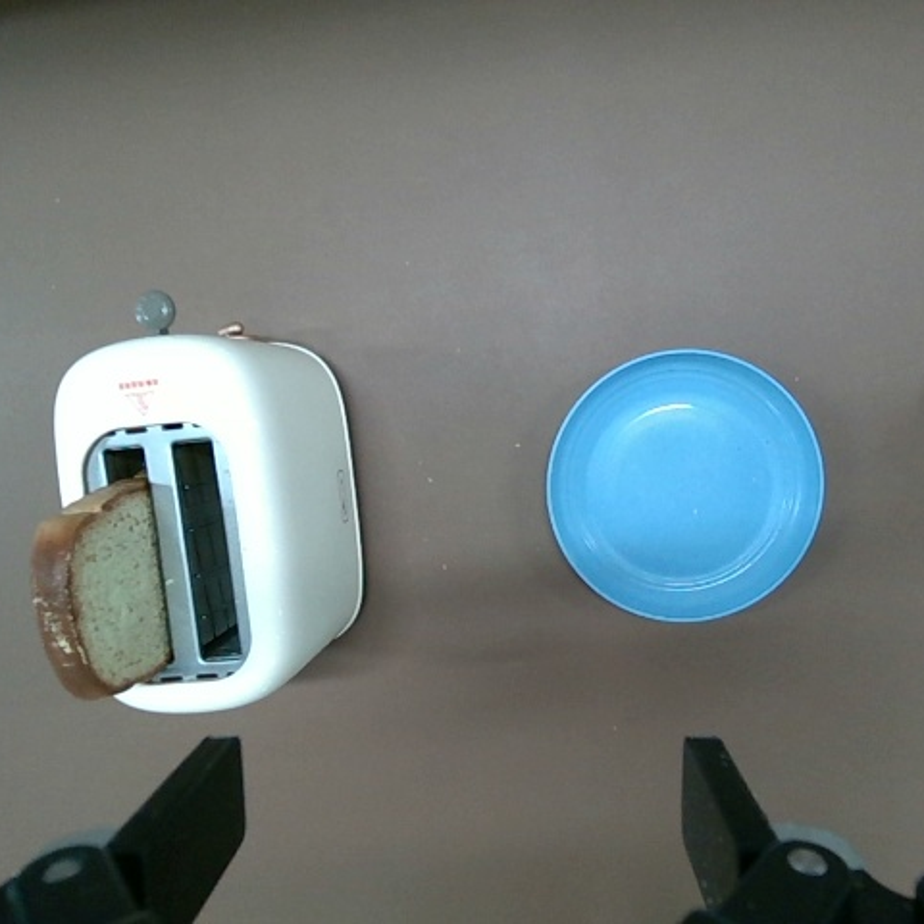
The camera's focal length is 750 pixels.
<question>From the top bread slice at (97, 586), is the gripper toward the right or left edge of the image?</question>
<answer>Right.</answer>
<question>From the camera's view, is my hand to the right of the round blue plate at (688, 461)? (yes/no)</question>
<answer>No.</answer>
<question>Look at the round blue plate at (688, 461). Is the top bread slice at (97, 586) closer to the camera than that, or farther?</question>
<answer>Closer.</answer>
